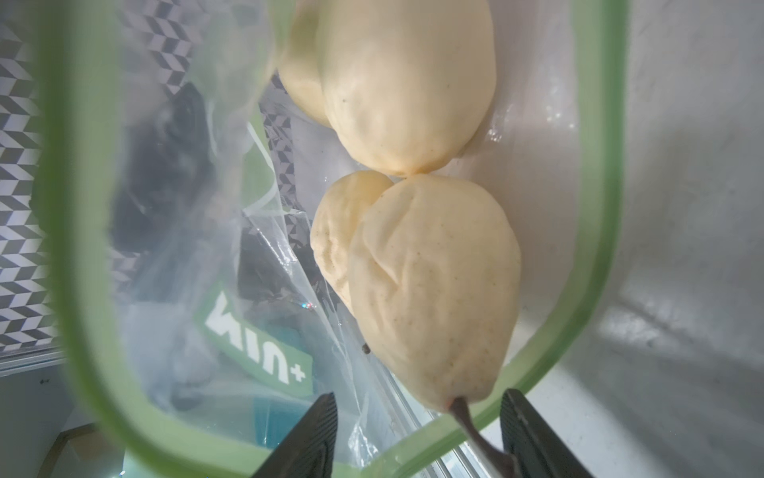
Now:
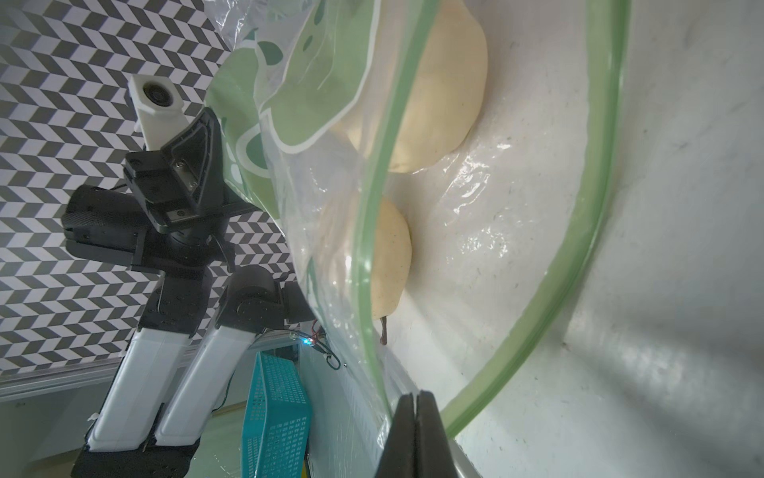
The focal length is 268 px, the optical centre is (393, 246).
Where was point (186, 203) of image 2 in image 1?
moved
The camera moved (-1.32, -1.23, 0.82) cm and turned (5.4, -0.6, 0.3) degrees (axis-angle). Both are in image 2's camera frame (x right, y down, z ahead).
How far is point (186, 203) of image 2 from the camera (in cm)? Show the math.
In image 1: it moved, so can't triangulate
Depth by eye ≈ 25.0 cm
